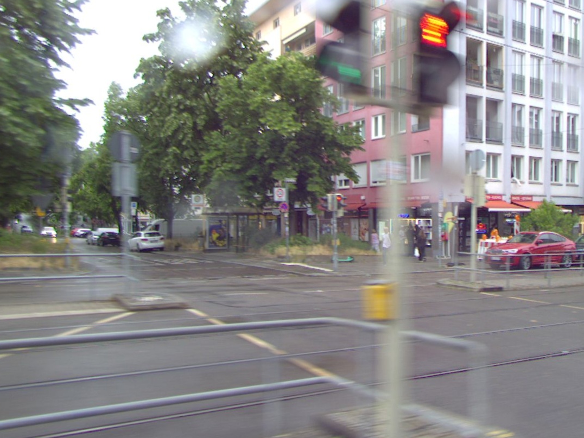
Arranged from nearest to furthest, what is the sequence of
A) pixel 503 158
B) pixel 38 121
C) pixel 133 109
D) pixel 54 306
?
pixel 54 306 < pixel 38 121 < pixel 503 158 < pixel 133 109

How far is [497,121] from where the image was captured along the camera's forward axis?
3014 cm

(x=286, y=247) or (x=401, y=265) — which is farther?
(x=286, y=247)

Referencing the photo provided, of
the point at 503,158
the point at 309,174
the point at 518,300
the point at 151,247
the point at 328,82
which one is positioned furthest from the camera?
the point at 151,247

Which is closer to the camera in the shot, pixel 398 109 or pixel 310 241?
pixel 398 109

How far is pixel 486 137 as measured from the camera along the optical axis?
29.6 metres

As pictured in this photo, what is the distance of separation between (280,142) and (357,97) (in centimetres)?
2447

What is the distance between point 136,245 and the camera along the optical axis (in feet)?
130

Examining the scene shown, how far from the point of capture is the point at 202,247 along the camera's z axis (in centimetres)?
3476

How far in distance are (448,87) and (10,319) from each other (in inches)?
310

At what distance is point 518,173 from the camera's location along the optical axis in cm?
3108

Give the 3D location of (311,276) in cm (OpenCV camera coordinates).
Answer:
(65, 176, 1704)

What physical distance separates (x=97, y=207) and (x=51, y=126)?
2247 inches

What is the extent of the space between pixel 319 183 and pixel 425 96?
2458 centimetres

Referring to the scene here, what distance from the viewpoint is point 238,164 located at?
2746 centimetres

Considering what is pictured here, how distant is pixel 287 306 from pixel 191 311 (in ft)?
5.99

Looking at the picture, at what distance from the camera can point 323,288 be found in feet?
42.8

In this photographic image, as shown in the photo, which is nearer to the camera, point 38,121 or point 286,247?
point 38,121

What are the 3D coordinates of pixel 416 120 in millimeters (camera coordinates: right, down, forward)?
(687, -525, 2914)

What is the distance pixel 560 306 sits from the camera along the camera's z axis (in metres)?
10.1

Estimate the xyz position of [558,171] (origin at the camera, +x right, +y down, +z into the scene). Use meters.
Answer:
(17.04, -2.92, 32.76)

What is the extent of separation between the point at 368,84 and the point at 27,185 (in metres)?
19.2

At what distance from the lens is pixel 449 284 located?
1379 cm
